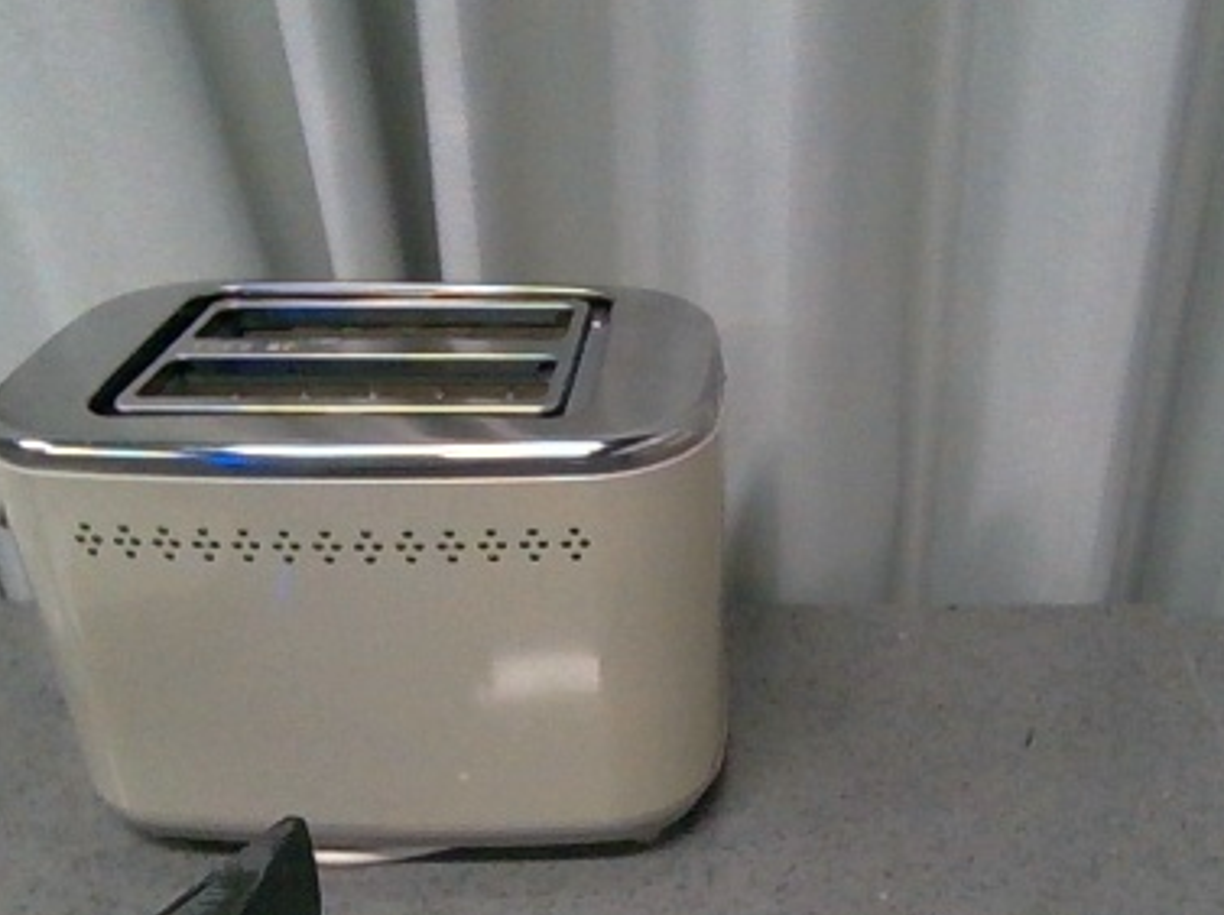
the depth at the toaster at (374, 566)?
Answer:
About 42.3 centimetres from the camera.
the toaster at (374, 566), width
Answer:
About 23.8 centimetres, judging by the image.
